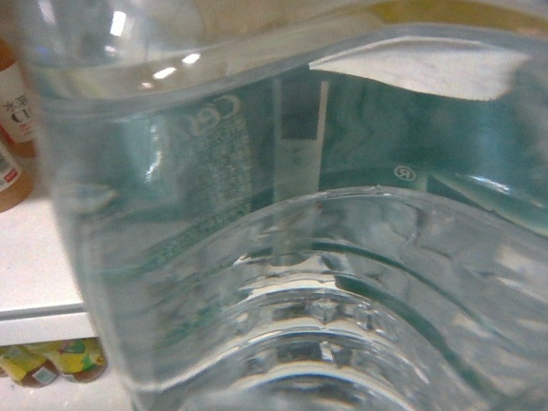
Question: Guess how far the spot at pixel column 27, row 353 is from the lens. In millimetres, please. A rough figure will do. Format: JSON
Answer: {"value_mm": 515}

Question: How far away does the spot at pixel column 59, row 386 sit from the point where this was shot? In millimetres, please. A rough figure will do. Format: JSON
Answer: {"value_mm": 556}

Question: Of the spot at pixel column 48, row 286 and the spot at pixel column 14, row 360, which has the smaller depth? Format: JSON
Answer: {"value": "spot at pixel column 48, row 286"}

Question: Camera-to-spot at pixel column 11, row 127 range? In millimetres, please. A rough figure will do. Format: JSON
Answer: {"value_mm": 444}

Question: Give me the range from the camera to the spot at pixel column 5, row 408. In millimetres, please. A rough figure will do. Format: JSON
Answer: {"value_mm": 542}

